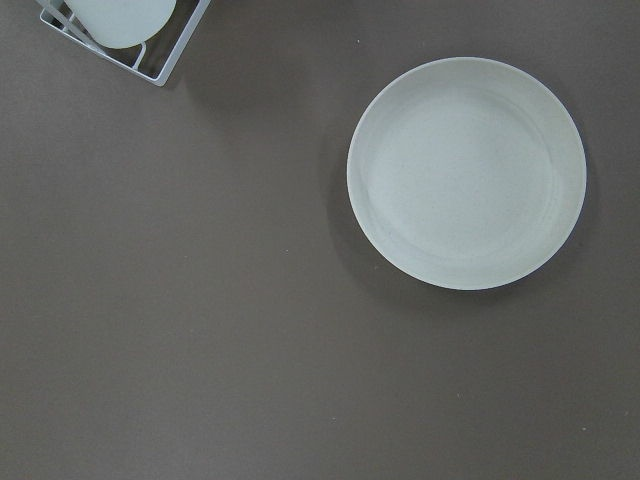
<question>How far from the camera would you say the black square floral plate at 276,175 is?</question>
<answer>I can't find the black square floral plate in this picture.</answer>
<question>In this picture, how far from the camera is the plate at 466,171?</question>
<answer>Approximately 16.4 inches</answer>
